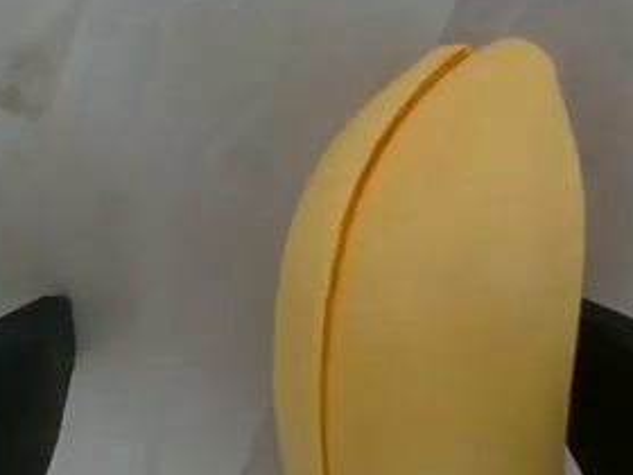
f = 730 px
- Could you work out the distance between the spot at (252, 118) and the banana at (432, 335), in cm?
- 3.2 cm
- I want to know how far the banana at (432, 335) is from the camera. Measure in cm.
- 8.2 cm
- Not the pixel distance, the real one: how far is the spot at (627, 247) from the spot at (421, 313), in cm?
- 3.0 cm
